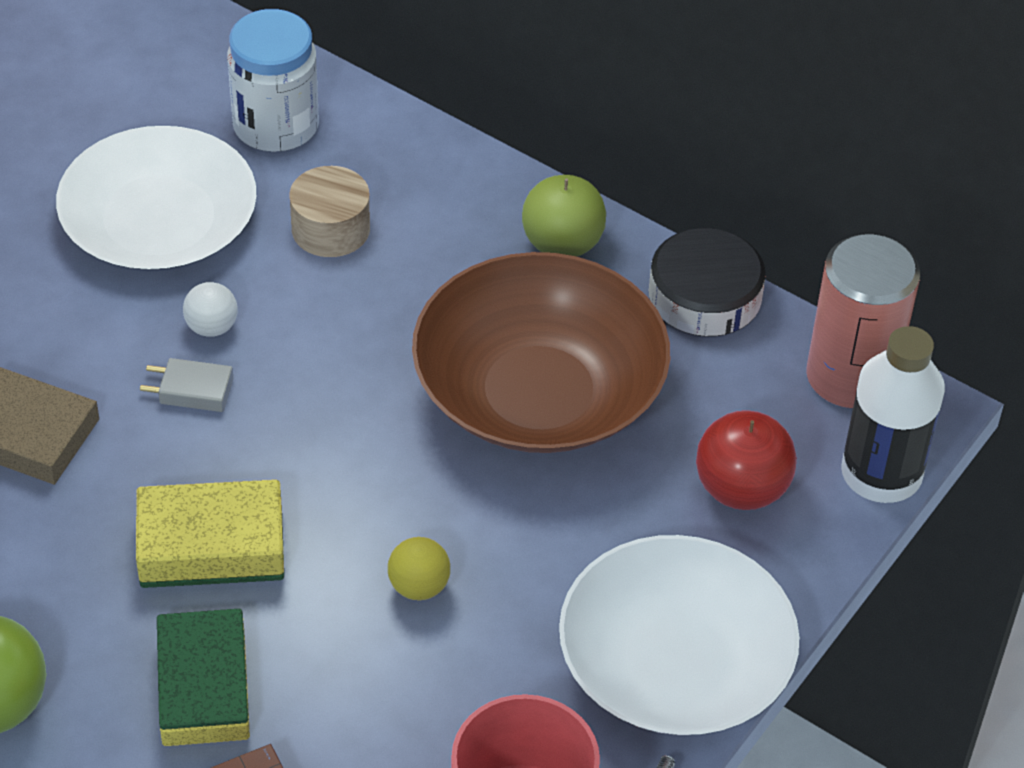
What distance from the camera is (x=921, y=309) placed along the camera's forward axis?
2068 millimetres

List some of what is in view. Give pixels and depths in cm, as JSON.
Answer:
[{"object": "plate", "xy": [156, 197], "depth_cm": 193.3}, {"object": "cylinder", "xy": [330, 211], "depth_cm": 188.2}]

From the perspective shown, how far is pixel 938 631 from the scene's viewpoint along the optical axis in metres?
2.34

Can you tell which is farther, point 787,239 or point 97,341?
point 787,239

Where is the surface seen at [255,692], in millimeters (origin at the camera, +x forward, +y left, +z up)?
(1652, 169, -203)

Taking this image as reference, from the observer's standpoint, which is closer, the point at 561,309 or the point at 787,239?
the point at 561,309

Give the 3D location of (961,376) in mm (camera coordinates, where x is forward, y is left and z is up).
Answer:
(2091, -374, 6)

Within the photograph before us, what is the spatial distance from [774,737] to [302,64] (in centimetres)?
98.0

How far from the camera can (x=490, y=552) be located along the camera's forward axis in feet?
5.67

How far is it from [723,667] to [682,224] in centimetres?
61.0

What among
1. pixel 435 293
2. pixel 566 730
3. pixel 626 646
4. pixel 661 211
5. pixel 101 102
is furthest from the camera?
pixel 661 211

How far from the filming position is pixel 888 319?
5.720 ft

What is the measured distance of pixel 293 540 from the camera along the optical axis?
173.2 centimetres

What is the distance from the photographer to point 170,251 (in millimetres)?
1897

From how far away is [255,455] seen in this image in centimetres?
177.9

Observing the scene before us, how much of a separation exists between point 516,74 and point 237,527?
0.64 m

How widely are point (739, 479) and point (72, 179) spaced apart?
22.66 inches

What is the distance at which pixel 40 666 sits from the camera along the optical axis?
5.265 feet
